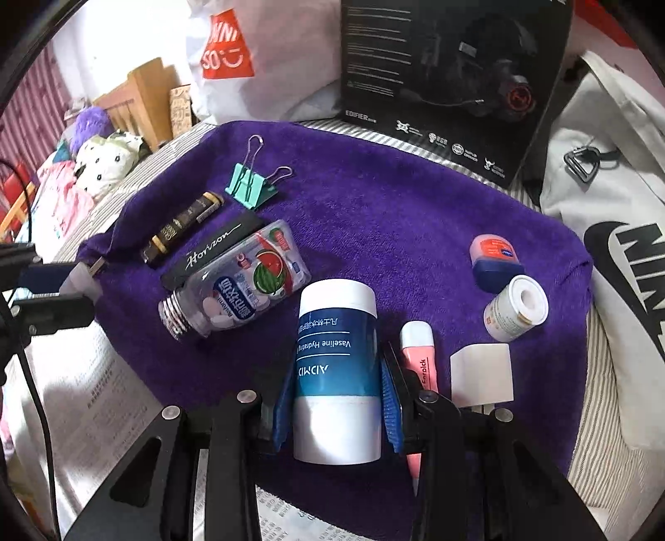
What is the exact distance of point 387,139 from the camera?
0.25 meters

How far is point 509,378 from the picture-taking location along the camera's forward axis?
0.302 ft

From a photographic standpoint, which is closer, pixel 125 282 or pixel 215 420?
pixel 215 420

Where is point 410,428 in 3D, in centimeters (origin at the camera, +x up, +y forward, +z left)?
(-4.4, 6.6, -2.2)

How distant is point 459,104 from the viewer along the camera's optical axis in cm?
17.4

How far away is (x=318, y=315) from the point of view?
0.341 ft

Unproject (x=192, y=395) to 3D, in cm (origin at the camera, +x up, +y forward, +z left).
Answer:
(-6.0, 11.3, 7.9)

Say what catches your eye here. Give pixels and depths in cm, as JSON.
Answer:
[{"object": "small pink-and-blue lip balm tin", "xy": [495, 260], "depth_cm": 13.4}, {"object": "white cap", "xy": [338, 297], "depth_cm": 10.7}, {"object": "pink lip balm stick", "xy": [420, 358], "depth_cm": 11.4}, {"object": "white rectangular block", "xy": [482, 371], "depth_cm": 9.5}]

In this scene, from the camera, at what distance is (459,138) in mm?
203

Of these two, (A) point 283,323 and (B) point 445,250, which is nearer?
(A) point 283,323

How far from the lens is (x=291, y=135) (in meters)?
0.19

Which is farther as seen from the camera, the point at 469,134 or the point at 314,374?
the point at 469,134

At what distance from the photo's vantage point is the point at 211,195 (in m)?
0.18

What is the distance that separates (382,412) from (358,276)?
0.265ft

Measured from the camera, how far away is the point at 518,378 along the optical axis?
11.5 centimetres

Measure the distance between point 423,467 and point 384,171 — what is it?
7.22 inches

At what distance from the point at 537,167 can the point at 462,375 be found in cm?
23.8

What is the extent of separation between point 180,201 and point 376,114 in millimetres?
219
